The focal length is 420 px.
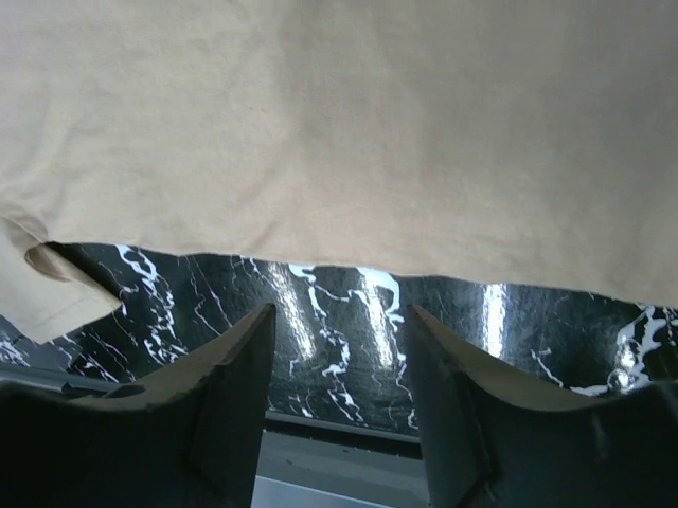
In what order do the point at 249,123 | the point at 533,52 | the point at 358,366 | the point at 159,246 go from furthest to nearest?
the point at 358,366 > the point at 159,246 > the point at 249,123 > the point at 533,52

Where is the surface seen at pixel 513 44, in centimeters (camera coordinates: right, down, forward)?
(5.8, -7.3, 14.1)

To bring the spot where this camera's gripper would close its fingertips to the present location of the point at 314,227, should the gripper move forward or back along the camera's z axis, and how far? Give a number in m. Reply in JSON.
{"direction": "forward", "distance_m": 0.071}

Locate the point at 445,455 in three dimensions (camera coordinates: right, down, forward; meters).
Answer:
(0.022, 0.043, 0.090)

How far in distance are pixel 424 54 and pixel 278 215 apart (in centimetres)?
10.9

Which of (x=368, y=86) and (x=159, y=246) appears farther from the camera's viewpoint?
(x=159, y=246)

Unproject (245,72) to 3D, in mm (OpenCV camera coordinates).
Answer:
(-41, -79, 174)

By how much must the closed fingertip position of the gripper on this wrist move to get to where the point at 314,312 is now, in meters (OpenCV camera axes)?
(-0.017, 0.016, 0.119)

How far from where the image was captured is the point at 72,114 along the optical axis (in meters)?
0.216

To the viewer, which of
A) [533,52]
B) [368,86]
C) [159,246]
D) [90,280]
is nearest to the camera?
[533,52]

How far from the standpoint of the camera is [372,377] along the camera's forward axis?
0.298 metres

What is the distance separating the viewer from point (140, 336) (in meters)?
0.357

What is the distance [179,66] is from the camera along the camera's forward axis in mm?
181

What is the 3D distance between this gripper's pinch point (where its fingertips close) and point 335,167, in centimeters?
7.5

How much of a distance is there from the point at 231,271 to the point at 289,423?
0.645 feet

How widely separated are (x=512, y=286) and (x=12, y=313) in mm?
455

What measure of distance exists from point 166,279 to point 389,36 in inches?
8.69

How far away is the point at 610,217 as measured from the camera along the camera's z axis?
17.1 cm

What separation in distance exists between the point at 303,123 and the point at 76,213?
0.182 meters

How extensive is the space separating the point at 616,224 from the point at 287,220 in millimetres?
153

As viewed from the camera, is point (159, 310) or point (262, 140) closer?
point (262, 140)

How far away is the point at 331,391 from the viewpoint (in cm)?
32.8

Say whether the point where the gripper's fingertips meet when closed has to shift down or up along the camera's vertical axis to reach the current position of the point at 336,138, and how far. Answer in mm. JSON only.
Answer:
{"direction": "up", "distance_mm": 72}

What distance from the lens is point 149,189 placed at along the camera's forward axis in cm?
23.6

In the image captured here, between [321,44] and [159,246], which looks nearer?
[321,44]

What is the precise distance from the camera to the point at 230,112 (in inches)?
7.44

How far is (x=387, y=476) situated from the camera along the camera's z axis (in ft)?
1.307
